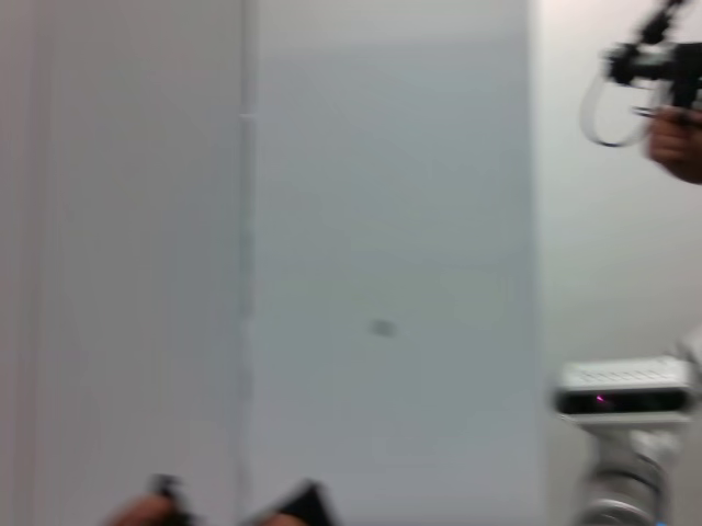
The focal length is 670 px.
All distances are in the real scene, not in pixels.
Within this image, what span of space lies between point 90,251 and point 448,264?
1.499 feet

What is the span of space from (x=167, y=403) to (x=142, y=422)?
5.5 cm

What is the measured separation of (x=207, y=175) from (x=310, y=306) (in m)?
0.236

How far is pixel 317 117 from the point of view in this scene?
974mm

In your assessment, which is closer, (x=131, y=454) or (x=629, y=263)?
(x=131, y=454)

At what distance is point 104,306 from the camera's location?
2.383ft

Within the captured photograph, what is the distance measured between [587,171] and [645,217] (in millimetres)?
132

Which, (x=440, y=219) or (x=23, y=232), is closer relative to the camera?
(x=23, y=232)

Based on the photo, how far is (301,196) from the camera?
0.971 meters

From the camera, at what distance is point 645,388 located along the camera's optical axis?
1.508 ft

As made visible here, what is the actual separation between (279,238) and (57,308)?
0.377 metres

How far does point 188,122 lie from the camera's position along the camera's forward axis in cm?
90.4

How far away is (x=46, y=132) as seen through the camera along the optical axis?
65.5 centimetres

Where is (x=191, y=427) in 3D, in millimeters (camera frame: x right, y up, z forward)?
(-200, -213, 883)

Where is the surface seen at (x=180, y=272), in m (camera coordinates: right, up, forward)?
(-0.213, -0.008, 0.872)

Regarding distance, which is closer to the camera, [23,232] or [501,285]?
[23,232]

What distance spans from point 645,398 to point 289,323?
1.896ft

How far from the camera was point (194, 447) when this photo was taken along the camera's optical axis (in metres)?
0.886

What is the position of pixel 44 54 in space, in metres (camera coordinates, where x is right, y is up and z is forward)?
(-0.291, 0.206, 0.656)

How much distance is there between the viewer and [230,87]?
40.39 inches

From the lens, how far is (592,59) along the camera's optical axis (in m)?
1.147

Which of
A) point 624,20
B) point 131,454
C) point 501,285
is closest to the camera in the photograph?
point 131,454

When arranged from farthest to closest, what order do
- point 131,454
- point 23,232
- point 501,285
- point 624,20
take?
point 624,20 → point 501,285 → point 131,454 → point 23,232
